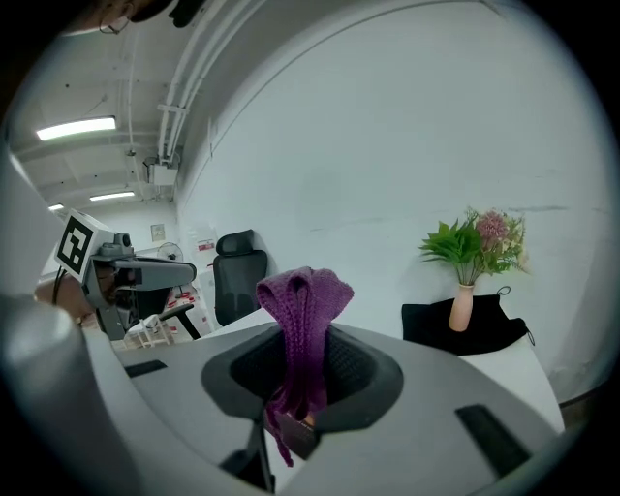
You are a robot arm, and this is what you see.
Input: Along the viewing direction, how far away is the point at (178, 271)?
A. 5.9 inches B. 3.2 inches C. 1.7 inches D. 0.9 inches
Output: A
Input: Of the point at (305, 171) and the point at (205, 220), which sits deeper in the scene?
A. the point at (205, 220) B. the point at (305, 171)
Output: A
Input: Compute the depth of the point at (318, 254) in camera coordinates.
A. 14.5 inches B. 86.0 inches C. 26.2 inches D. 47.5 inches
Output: C
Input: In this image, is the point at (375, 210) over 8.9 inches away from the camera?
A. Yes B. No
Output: A
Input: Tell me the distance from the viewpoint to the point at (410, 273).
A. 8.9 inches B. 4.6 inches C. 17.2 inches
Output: C
